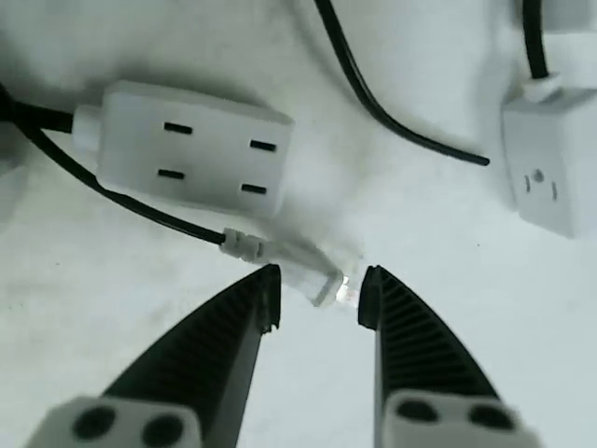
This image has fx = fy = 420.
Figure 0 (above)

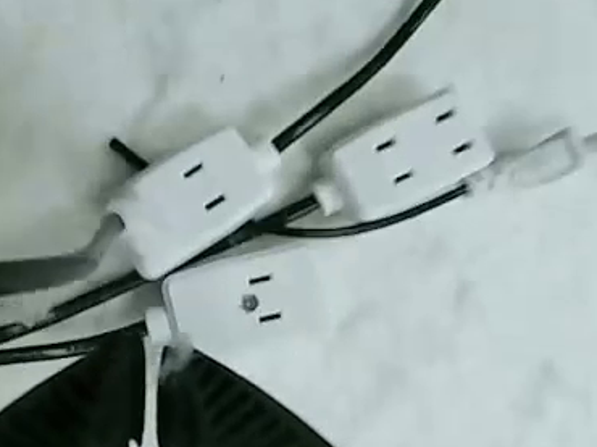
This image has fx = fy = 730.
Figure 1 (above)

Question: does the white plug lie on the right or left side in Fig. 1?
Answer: left

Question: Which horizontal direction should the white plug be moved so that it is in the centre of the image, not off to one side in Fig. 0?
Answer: right

